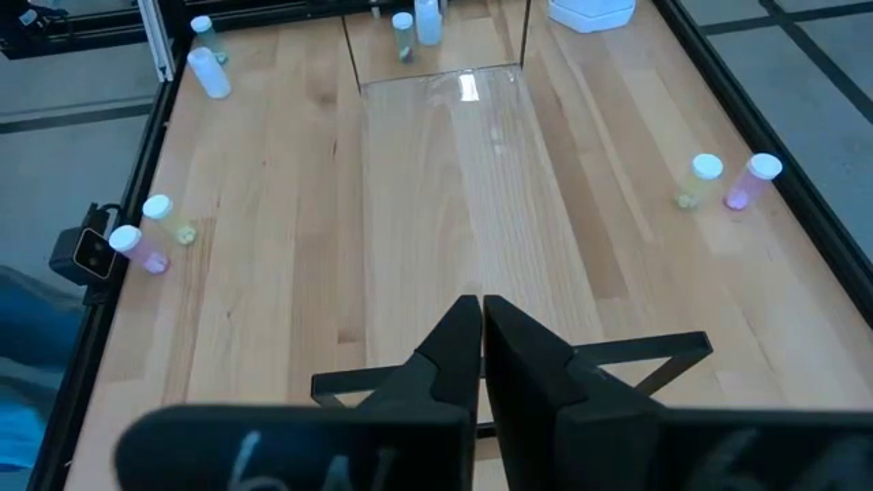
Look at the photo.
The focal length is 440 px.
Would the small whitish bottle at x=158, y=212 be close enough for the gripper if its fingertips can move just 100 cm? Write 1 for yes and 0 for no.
1

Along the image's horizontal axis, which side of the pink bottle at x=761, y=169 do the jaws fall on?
Left.

